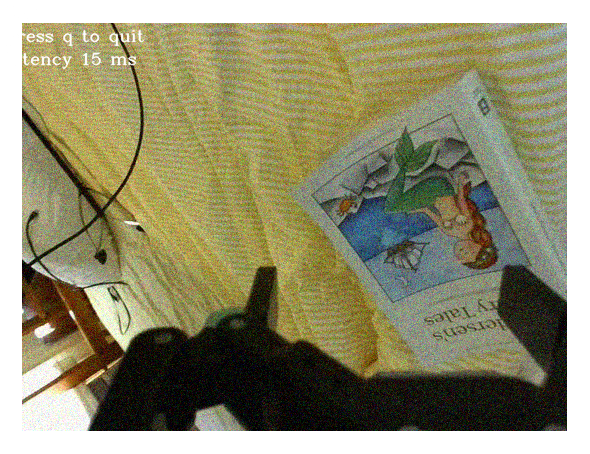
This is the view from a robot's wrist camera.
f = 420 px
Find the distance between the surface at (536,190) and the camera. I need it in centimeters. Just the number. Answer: 23.7
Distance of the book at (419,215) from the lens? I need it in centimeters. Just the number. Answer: 27.1
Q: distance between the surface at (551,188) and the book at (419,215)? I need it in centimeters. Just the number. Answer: 7.7
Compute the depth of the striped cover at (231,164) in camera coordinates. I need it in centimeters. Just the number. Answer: 50.8
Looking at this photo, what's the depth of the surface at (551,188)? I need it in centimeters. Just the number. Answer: 23.4
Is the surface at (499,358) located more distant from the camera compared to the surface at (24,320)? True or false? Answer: False.
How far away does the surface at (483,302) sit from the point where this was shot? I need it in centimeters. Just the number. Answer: 28.6
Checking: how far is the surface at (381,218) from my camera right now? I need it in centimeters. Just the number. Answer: 28.2
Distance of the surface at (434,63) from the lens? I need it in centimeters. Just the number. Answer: 23.7
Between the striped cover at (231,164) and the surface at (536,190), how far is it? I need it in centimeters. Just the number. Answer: 35.1
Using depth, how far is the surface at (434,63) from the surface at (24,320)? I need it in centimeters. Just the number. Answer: 264.6
